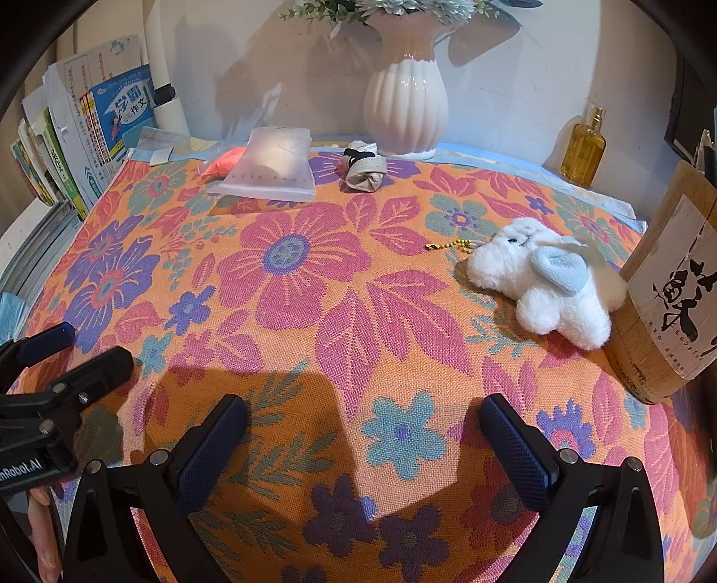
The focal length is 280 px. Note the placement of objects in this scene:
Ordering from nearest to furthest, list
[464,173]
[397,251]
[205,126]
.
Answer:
[397,251]
[464,173]
[205,126]

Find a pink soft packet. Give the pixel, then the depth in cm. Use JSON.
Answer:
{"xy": [224, 165], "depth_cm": 22.1}

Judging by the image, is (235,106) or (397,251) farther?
(235,106)

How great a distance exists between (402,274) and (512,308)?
66mm

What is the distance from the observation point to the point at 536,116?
0.252 meters

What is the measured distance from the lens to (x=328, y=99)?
11.81 inches

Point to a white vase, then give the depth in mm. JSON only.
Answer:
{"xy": [404, 106], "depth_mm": 206}

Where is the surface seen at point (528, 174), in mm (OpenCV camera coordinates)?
(199, -172, 254)

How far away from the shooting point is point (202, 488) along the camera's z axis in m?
0.064

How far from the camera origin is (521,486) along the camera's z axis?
0.067 metres

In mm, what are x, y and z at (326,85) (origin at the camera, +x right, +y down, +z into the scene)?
(-49, -323, 282)

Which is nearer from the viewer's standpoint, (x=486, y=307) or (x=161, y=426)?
(x=161, y=426)

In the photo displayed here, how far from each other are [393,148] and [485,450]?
11.08 inches

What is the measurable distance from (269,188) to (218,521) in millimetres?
225

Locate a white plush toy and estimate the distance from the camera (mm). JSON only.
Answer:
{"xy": [543, 277], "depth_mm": 114}

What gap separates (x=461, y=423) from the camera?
0.344 feet

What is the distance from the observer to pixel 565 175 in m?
0.294

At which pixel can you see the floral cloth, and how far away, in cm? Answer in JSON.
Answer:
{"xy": [339, 314], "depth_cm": 13.8}

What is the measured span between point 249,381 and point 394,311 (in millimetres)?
78

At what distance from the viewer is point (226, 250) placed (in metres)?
0.171

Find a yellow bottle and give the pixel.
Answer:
(582, 150)

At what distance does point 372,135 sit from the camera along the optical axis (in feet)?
0.837

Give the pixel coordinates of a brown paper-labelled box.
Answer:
(672, 286)
